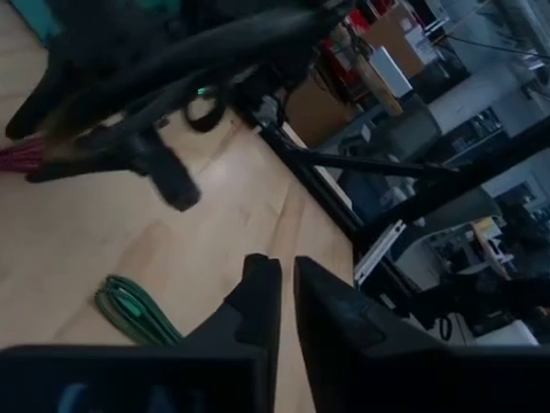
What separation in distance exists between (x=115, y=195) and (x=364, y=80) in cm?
196.3

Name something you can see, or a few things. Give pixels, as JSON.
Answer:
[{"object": "green cable", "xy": [134, 310]}]

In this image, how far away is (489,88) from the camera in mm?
4597

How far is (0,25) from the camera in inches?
13.69

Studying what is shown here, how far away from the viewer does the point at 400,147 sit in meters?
2.94

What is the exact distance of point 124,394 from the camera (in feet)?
0.11

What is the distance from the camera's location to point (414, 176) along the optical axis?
0.69 metres

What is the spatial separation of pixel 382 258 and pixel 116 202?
24.24 inches

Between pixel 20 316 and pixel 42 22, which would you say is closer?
pixel 20 316

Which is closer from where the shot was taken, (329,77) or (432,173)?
(432,173)

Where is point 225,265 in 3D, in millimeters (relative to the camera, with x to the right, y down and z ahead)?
(-59, 69, 430)

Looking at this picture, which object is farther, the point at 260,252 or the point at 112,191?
the point at 260,252

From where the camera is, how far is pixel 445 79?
4.65 m

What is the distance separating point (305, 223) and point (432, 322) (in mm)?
460

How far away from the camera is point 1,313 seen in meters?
0.23

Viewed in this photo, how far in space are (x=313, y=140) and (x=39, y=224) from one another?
2.23 meters

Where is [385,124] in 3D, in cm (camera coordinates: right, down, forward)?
(84.2, -62.7, 288.7)

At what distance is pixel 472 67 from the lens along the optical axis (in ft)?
14.92
